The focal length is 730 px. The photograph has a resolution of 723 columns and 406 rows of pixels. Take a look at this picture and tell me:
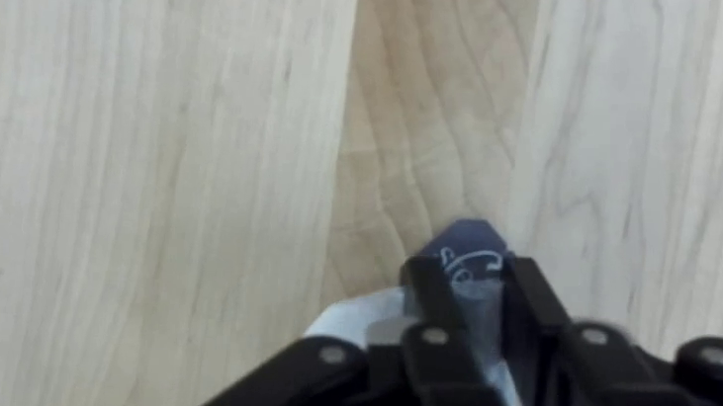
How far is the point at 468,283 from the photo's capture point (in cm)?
17.3

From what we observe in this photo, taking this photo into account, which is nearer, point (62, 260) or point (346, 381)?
point (346, 381)

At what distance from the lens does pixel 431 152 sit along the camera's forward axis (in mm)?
175

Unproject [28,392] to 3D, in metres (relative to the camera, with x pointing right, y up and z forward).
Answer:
(-0.080, -0.046, 0.171)

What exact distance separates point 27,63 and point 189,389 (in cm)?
8.5

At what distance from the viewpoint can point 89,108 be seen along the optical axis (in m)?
0.165

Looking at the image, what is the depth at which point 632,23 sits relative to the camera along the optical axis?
0.579 ft

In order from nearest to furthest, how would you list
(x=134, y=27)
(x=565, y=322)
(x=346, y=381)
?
(x=346, y=381), (x=565, y=322), (x=134, y=27)

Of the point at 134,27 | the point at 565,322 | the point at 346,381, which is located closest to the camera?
the point at 346,381

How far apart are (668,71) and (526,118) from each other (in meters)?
0.036

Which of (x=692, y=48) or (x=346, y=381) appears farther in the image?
(x=692, y=48)

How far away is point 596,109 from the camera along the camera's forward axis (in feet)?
0.583

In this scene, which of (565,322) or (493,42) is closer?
(565,322)

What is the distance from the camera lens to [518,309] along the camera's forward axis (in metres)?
0.150

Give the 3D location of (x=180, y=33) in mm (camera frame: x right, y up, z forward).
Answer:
(-41, 39, 166)

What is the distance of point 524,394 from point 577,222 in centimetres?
5.3

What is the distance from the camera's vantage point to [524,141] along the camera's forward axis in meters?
0.177

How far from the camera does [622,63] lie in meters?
0.177

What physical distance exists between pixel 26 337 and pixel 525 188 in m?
0.125

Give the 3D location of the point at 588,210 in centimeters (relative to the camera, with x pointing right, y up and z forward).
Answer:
(5.6, -0.2, 18.0)

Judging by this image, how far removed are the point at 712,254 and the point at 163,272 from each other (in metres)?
0.136

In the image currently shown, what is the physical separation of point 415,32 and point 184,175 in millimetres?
64

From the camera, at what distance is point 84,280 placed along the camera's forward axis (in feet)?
0.555
